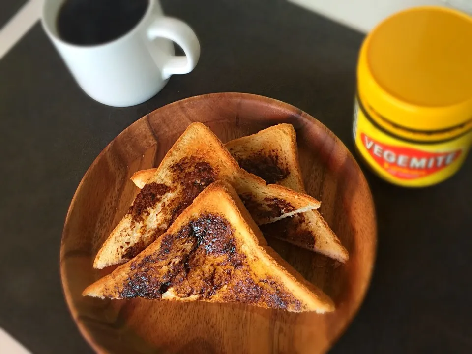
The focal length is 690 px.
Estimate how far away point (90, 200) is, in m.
0.510
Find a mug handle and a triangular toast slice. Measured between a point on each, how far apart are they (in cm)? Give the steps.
Mug handle: pixel (181, 39), depth ≈ 48.8 cm
Triangular toast slice: pixel (212, 261), depth ≈ 46.8 cm
Difference across the image ≈ 15.7 cm
Depth difference = 48.8 - 46.8 = 2.0 cm
Total distance = sqrt(difference across the image^2 + depth difference^2) = sqrt(15.7^2 + 2.0^2) = 15.8 cm
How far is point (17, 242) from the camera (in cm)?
53.0
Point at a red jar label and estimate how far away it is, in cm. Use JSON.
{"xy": [408, 159], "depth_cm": 43.3}
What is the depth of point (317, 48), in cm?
57.4
